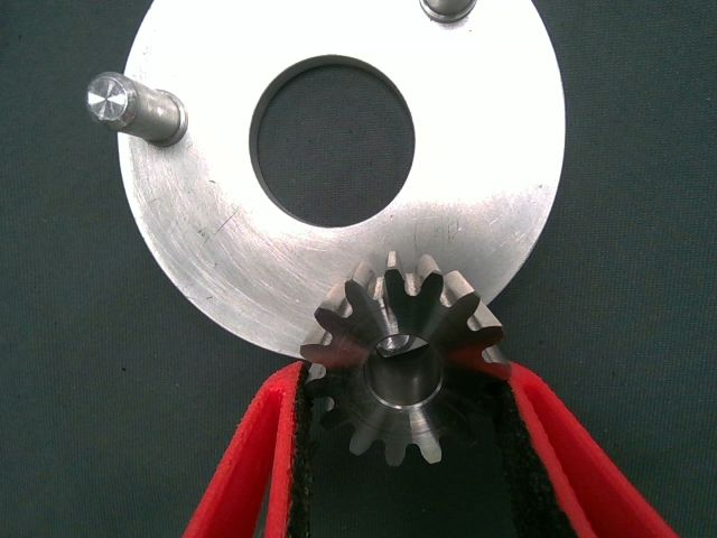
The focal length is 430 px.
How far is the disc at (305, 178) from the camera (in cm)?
13.1
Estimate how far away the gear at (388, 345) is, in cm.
8.8
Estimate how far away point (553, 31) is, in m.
0.126
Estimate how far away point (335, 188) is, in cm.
13.7
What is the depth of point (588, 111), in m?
0.128
